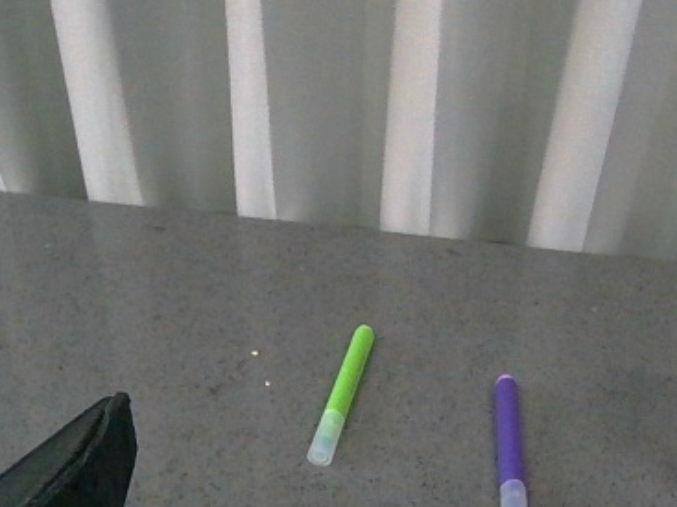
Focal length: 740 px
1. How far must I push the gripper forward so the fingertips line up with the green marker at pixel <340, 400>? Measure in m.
0.306 m
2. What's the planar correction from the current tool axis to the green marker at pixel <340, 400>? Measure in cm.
left 2.0 cm, down 25.1 cm
